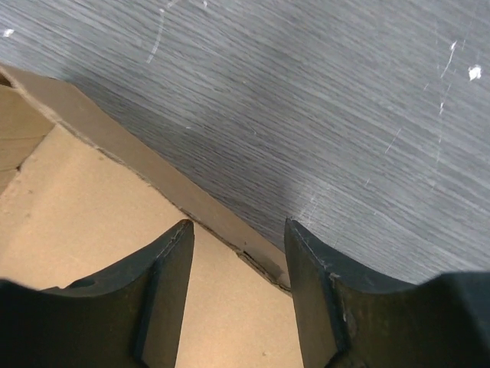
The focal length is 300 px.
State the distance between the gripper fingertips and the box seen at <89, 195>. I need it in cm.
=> 10.0cm
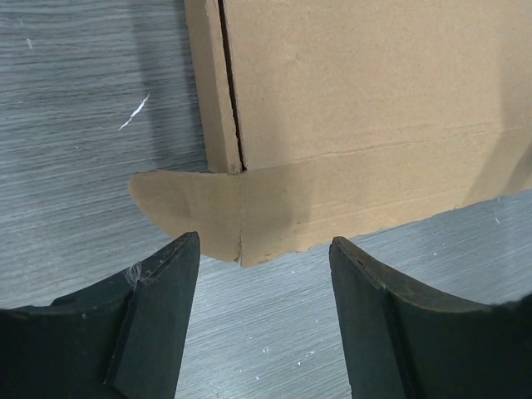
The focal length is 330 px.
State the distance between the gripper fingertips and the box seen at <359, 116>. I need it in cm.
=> 7.5cm
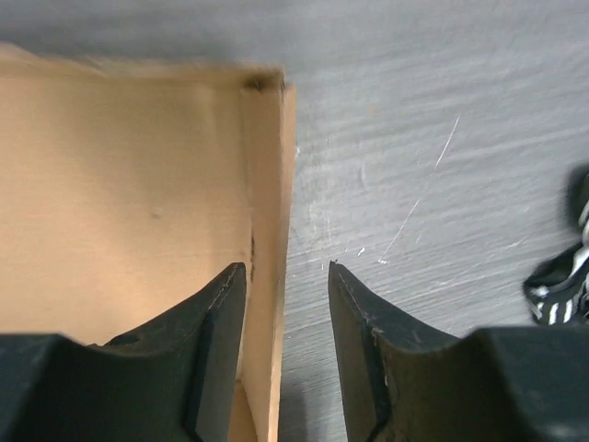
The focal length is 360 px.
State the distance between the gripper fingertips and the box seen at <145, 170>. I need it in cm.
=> 8.5cm
